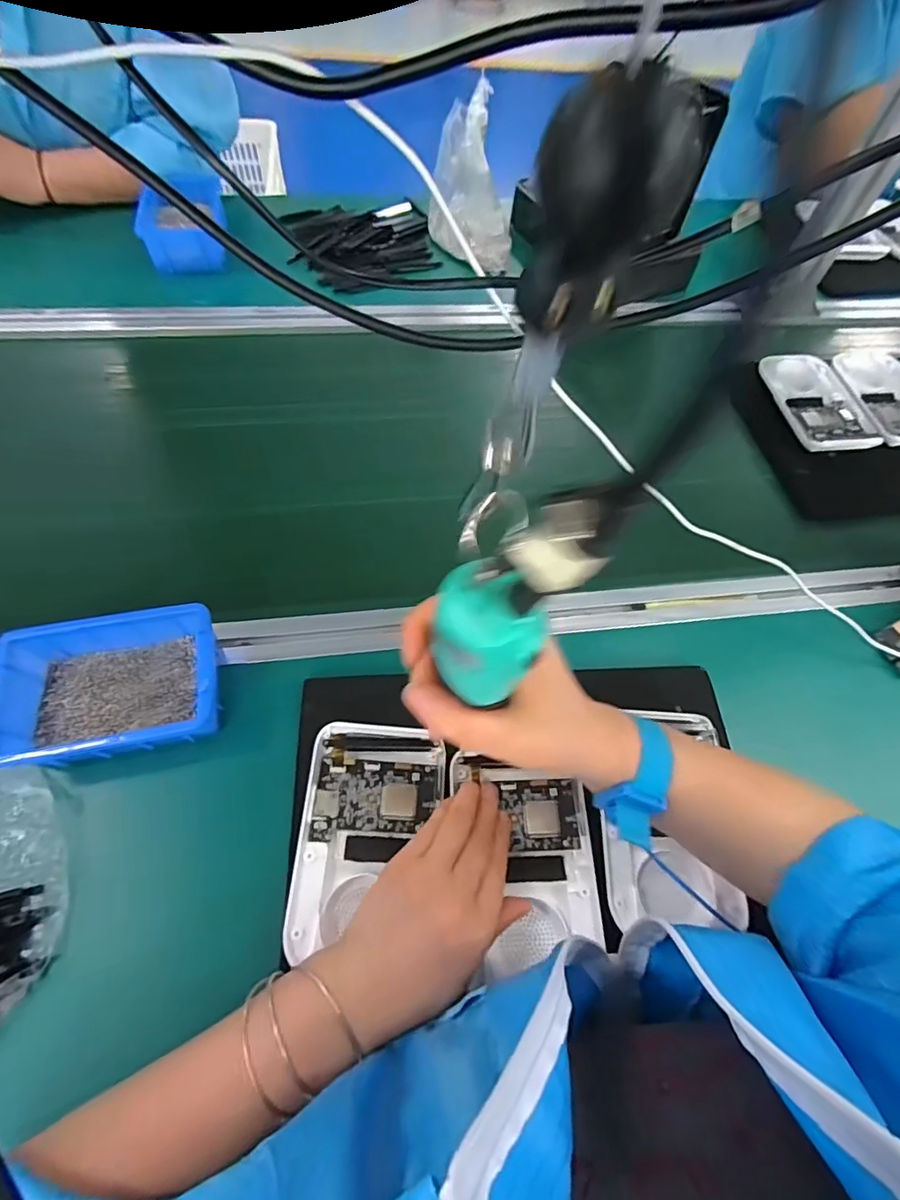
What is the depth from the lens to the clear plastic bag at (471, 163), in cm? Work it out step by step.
Edges: (480, 76), (504, 273)
Real size across the view ≈ 26.0 cm
Size in pixels = √((504 - 480)² + (273 - 76)²) = 198 px
Focal length ≈ 510 px
Depth = focal length × real size / size in pixels = 510 × 26.0 / 198 = 67.0 cm
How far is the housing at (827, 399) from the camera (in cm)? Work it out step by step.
Edges: (759, 361), (883, 443)
Real size across the view ≈ 17.7 cm
Size in pixels = √((883 - 759)² + (443 - 361)²) = 149 px
Depth = focal length × real size / size in pixels = 510 × 17.7 / 149 = 60.6 cm
